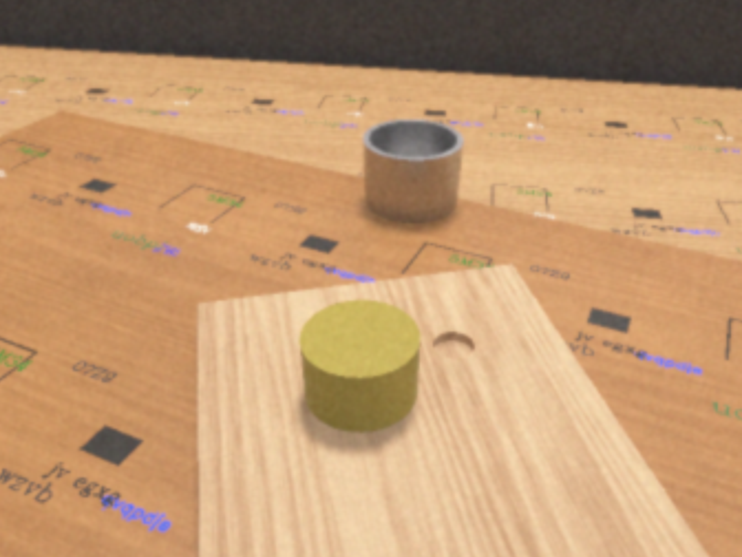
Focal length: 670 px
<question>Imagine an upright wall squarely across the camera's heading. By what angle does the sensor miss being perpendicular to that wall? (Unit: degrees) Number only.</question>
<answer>55</answer>
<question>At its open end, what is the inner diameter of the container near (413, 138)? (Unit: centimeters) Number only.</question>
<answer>5.8</answer>
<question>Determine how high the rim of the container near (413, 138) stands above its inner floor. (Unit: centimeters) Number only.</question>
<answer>3.8</answer>
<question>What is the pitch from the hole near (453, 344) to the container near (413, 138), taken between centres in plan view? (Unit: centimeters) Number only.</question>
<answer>17.0</answer>
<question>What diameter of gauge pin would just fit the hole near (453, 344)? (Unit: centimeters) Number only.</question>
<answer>2.0</answer>
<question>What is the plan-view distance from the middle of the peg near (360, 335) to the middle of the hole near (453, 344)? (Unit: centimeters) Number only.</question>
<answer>5.2</answer>
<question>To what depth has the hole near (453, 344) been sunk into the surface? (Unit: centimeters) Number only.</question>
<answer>0.6</answer>
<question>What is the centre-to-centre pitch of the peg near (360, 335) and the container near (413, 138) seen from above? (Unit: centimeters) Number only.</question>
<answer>20.1</answer>
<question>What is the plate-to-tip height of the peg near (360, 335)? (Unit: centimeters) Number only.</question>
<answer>3.1</answer>
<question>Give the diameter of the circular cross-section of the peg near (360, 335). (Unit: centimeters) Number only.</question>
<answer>4.9</answer>
